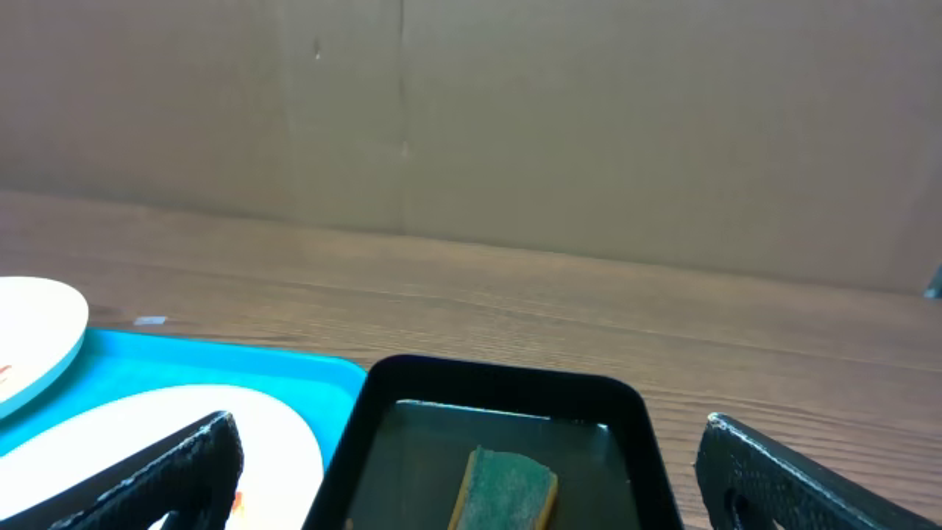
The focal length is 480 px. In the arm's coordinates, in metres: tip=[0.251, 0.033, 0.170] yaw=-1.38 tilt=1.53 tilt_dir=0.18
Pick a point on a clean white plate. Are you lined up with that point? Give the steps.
Clean white plate: at (93, 440)
Spot straight below the gripper: below the image
Gap right in the image ≈ -0.219 m
Gap up in the image ≈ 0.140 m
Image right, in the arm's axes = (cos(yaw), sin(yaw)) = (cos(-1.38), sin(-1.38)) = (0.190, -0.982)
Image up, in the arm's axes = (-sin(yaw), cos(yaw)) = (0.982, 0.190)
Move = gap right · image right + gap up · image up = -0.219 · (0.190, -0.982) + 0.140 · (0.982, 0.190) = (0.096, 0.242) m
Goal = tip + move = (0.251, 0.033) + (0.096, 0.242) = (0.347, 0.275) m
Length of the move = √(0.096² + 0.242²) = 0.260 m
Lined up (within 0.02 m)? 0.260 ≥ 0.02, so no
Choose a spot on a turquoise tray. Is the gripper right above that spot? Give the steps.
Turquoise tray: at (128, 362)
Spot straight below the gripper: below the image
Gap right in the image ≈ -0.258 m
Gap up in the image ≈ 0.230 m
Image right, in the arm's axes = (cos(yaw), sin(yaw)) = (cos(-1.38), sin(-1.38)) = (0.190, -0.982)
Image up, in the arm's axes = (-sin(yaw), cos(yaw)) = (0.982, 0.190)
Move = gap right · image right + gap up · image up = -0.258 · (0.190, -0.982) + 0.230 · (0.982, 0.190) = (0.177, 0.297) m
Goal = tip + move = (0.251, 0.033) + (0.177, 0.297) = (0.428, 0.330) m
Length of the move = √(0.177² + 0.297²) = 0.346 m
Lined up (within 0.02 m)? 0.346 ≥ 0.02, so no
